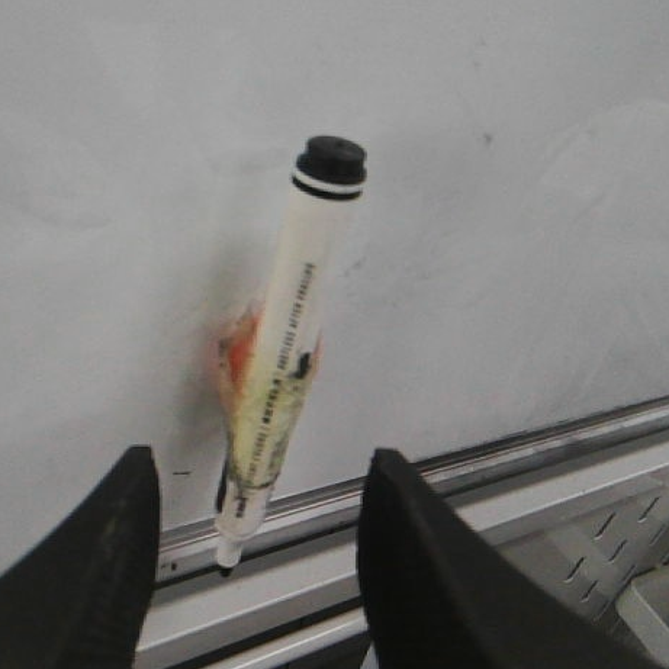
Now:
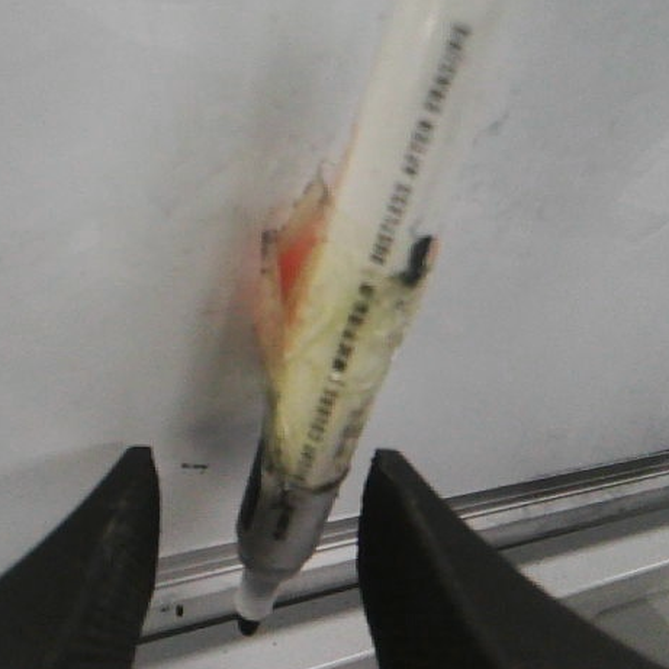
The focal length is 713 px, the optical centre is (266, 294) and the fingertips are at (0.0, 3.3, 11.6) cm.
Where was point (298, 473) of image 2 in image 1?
[248, 479]
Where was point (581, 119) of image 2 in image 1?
[412, 253]
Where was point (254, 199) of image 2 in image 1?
[214, 321]
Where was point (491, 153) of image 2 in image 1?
[357, 277]
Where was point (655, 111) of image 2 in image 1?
[460, 241]
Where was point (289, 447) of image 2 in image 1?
[241, 465]
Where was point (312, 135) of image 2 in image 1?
[247, 284]
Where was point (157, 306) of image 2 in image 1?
[159, 384]
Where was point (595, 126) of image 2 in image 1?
[422, 255]
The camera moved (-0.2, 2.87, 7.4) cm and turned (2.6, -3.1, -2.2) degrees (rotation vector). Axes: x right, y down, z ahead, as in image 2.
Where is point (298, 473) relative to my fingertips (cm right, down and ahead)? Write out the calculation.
Same point in image 1: (248, 479)
Lens distortion: small
Without the rotation = (248, 479) rotated by (-2.6, 3.1, 2.2) degrees = (279, 514)
Shift in y = 514 - 473 = 41 px
Pixels from centre = 514 - 294 = 220 px
Depth = (focal length * move down - pixels from centre * move ahead) / shift = (713 * 2.87 - 220 * 7.4) / 41 = (2046.31 - 1628) / 41 = 418.31 / 41 = 10.2 cm
Right of the camera = (x - centre x) * depth / focal length = (298 - 266) * 10.2 / 713 = 0.5 cm
Down from the camera = (y - centre y) * depth / focal length = (473 - 294) * 10.2 / 713 = 2.6 cm
Offset = (right, down, depth) - fingertips = (0.5, 2.6, 10.2) - (0.0, 3.3, 11.6) = (0.5, -0.7, -1.4) cm
Between the fingers? maybe
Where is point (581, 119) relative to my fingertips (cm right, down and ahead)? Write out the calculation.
Same point in image 1: (412, 253)
Lens distortion: small
Without the rotation = (412, 253) rotated by (-2.6, 3.1, 2.2) degrees = (453, 292)
Shift in y = 292 - 119 = 173 px
Pixels from centre = 292 - 294 = -2 px
Depth = (focal length * move down - pixels from centre * move ahead) / shift = (713 * 2.87 - (-2) * 7.4) / 173 = (2046.31 - (-14.8)) / 173 = 2061.11 / 173 = 11.9 cm
Right of the camera = (x - centre x) * depth / focal length = (581 - 266) * 11.9 / 713 = 5.3 cm
Down from the camera = (y - centre y) * depth / focal length = (119 - 294) * 11.9 / 713 = -2.9 cm
Offset = (right, down, depth) - fingertips = (5.3, -2.9, 11.9) - (0.0, 3.3, 11.6) = (5.3, -6.2, 0.3) cm
Between the fingers? no
